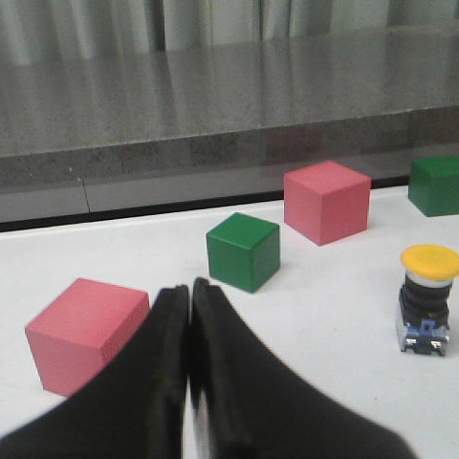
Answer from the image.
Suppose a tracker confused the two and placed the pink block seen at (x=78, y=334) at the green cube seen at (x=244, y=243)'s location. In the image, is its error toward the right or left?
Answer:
Right.
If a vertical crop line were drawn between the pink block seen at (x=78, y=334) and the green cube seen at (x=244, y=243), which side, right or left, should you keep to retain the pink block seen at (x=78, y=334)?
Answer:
Left.
